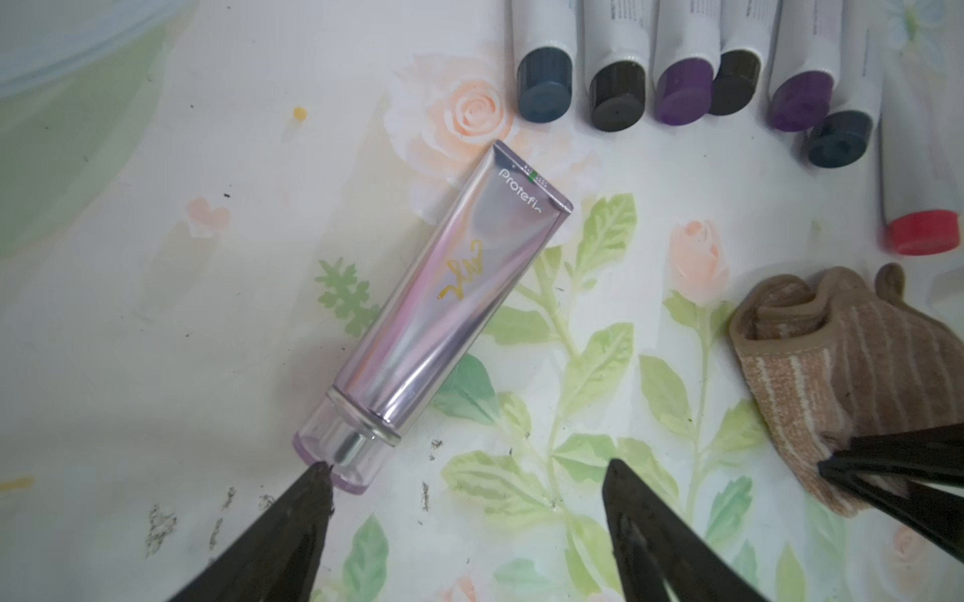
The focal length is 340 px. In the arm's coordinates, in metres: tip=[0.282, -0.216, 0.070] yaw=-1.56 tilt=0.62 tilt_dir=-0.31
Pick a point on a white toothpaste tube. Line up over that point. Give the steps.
White toothpaste tube: at (544, 19)
Going straight down, the gripper lands at: (446, 427)
Gap right in the image ≈ 0.043 m
Gap up in the image ≈ 0.180 m
Image right, in the arm's axes = (cos(yaw), sin(yaw)) = (cos(-1.56), sin(-1.56)) = (0.011, -1.000)
Image up, in the arm's axes = (-sin(yaw), cos(yaw)) = (1.000, 0.011)
Move = gap right × image right + gap up × image up = 0.043 × (0.011, -1.000) + 0.180 × (1.000, 0.011) = (0.180, -0.041) m
Goal = tip + move = (0.282, -0.216) + (0.180, -0.041) = (0.462, -0.257) m
Distance to move = √(0.180² + (-0.041)²) = 0.185 m
Lined up to begin with (within 0.02 m)? 0.185 ≥ 0.02, so no
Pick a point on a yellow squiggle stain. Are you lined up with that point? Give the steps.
Yellow squiggle stain: at (473, 264)
Going straight down, the gripper lands at: (446, 427)
Gap right in the image ≈ 0.010 m
Gap up in the image ≈ 0.068 m
Image right, in the arm's axes = (cos(yaw), sin(yaw)) = (cos(-1.56), sin(-1.56)) = (0.011, -1.000)
Image up, in the arm's axes = (-sin(yaw), cos(yaw)) = (1.000, 0.011)
Move = gap right × image right + gap up × image up = 0.010 × (0.011, -1.000) + 0.068 × (1.000, 0.011) = (0.068, -0.009) m
Goal = tip + move = (0.282, -0.216) + (0.068, -0.009) = (0.350, -0.225) m
Distance to move = √(0.068² + (-0.009)²) = 0.069 m
Lined up (within 0.02 m)? 0.069 ≥ 0.02, so no
